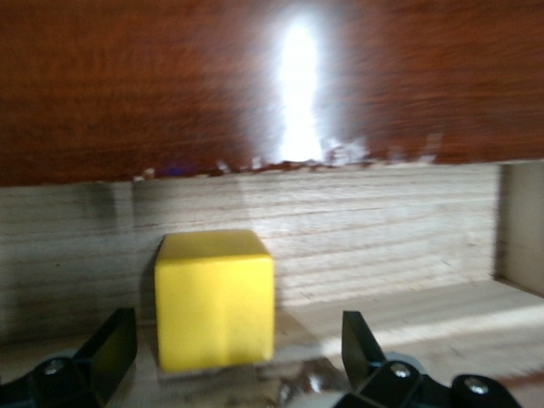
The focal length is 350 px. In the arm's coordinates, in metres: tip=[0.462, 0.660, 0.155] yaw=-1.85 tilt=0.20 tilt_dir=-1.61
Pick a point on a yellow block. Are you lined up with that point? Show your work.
Yellow block: pixel (213, 275)
Spot straight below the gripper: (242, 319)
Error right in the image ≈ -0.013 m
Error up in the image ≈ 0.024 m
Image right, in the arm's axes = (cos(yaw), sin(yaw)) = (cos(-1.85), sin(-1.85)) = (-0.276, -0.961)
Image up, in the arm's axes = (-sin(yaw), cos(yaw)) = (0.961, -0.276)
Move = error right × image right + error up × image up = -0.013 × (-0.276, -0.961) + 0.024 × (0.961, -0.276) = (0.027, 0.006) m
New position = tip + move = (0.462, 0.660) + (0.027, 0.006) = (0.489, 0.666) m
Length of the move = √(0.027² + 0.006²) = 0.028 m
Lined up (within 0.02 m)? 0.028 ≥ 0.02, so no
